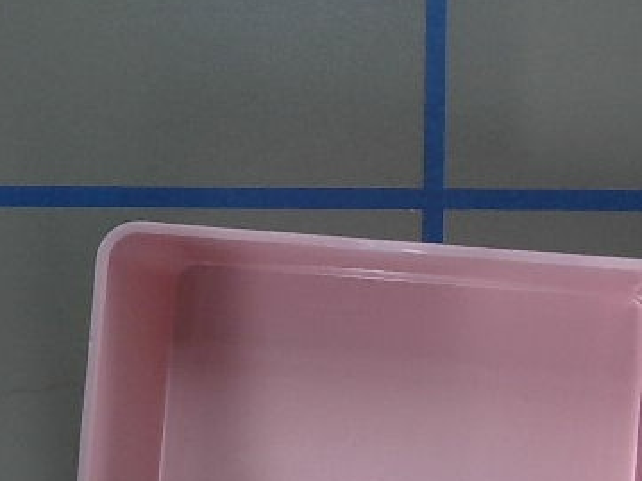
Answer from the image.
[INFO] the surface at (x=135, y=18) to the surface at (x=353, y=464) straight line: 23.9cm
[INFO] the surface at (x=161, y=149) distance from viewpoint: 40.1cm
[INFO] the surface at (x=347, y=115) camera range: 40.1cm
